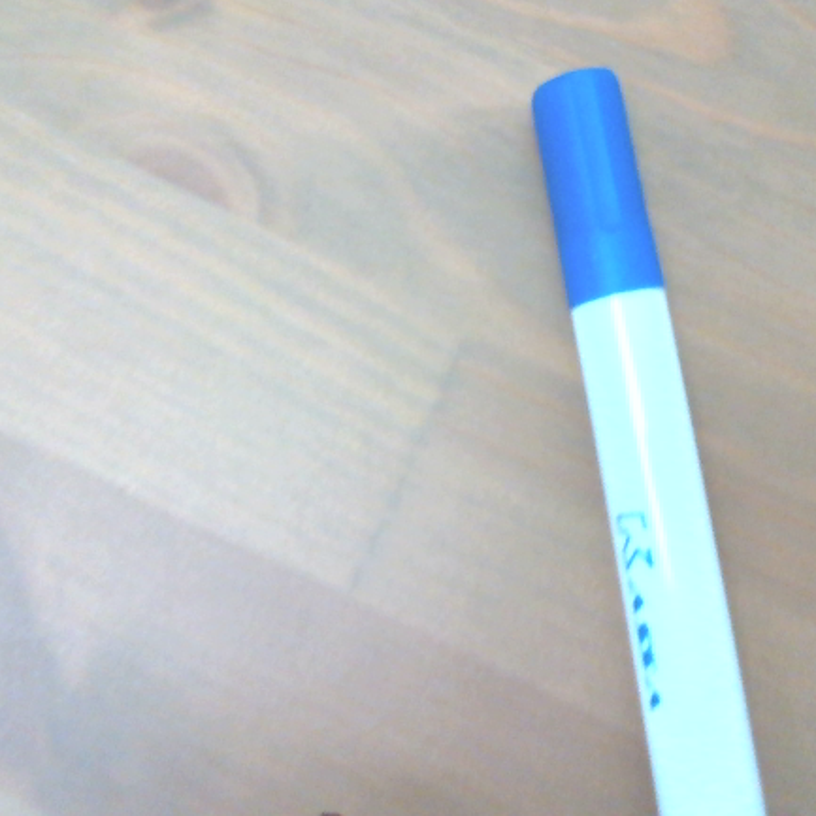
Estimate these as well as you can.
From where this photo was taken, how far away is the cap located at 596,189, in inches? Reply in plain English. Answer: From the lens, the cap located at 596,189 is about 6.9 inches away.
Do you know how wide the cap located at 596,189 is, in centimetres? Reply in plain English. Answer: For the cap located at 596,189, the width is 1.4 centimetres.
